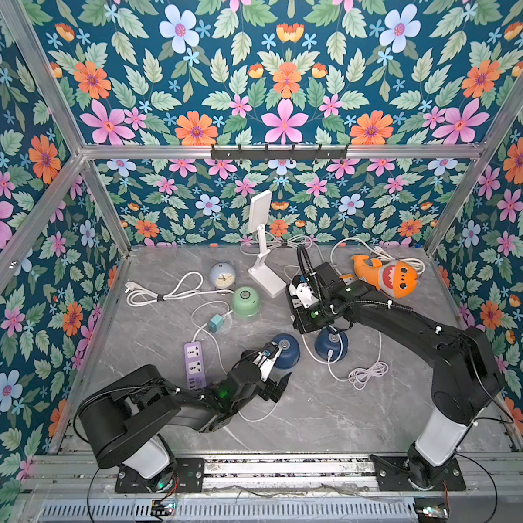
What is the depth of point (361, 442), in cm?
80.3
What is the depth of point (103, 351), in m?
0.96
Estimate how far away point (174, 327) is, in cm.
101.3
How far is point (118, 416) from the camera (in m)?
0.46
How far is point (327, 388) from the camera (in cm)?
88.7
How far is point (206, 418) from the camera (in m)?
0.62
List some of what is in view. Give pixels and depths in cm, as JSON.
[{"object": "round blue alarm clock", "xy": [222, 275], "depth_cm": 104.1}, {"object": "green cordless meat grinder", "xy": [246, 300], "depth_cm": 94.4}, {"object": "white folding desk lamp", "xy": [259, 206], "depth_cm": 86.7}, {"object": "white power strip cord", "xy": [380, 253], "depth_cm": 117.9}, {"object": "white purple strip cord", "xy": [190, 284], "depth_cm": 111.6}]
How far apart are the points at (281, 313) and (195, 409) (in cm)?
51.9
